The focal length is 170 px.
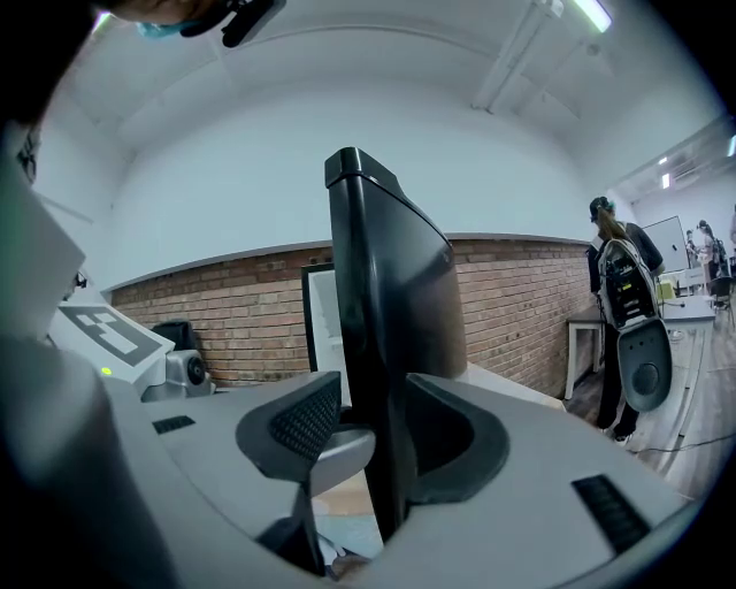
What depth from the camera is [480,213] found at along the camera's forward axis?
0.872m

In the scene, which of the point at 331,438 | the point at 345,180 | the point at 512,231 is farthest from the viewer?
the point at 512,231

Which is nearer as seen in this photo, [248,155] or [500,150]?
[248,155]

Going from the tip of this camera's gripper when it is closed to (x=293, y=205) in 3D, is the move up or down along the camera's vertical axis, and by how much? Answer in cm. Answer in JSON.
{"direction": "up", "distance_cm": 46.9}

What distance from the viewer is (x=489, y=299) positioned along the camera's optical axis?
0.945 m

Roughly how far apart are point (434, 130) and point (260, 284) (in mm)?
1507

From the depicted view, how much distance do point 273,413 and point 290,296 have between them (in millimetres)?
897

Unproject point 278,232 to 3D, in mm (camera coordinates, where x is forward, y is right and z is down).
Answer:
(770, -438, -267)

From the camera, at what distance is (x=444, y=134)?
3.059ft

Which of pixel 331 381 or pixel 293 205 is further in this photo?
pixel 293 205

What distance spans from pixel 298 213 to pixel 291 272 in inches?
12.05

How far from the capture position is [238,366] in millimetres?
790

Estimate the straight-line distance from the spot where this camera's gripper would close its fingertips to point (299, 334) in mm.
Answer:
840

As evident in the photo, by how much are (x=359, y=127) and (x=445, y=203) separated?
29.20 inches

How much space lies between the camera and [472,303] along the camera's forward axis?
934 mm

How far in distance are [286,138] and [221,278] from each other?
955 mm

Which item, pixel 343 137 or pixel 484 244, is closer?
pixel 343 137

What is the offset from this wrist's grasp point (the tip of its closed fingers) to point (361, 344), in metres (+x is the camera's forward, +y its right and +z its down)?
(0.001, 0.002, -0.017)

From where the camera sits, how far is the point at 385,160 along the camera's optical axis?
2.822ft

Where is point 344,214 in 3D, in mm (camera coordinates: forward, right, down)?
(116, -17, -51)

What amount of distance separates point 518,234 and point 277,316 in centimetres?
151.2

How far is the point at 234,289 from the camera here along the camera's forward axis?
848 millimetres

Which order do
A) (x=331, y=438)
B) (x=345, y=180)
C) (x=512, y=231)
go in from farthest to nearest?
1. (x=512, y=231)
2. (x=345, y=180)
3. (x=331, y=438)

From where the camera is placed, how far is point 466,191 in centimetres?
88.2

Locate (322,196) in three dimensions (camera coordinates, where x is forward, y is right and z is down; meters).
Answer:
(0.806, -0.236, -0.464)

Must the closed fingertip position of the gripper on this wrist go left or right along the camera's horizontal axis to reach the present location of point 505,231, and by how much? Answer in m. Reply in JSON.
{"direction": "right", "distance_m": 0.833}

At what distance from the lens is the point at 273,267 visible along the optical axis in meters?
0.879
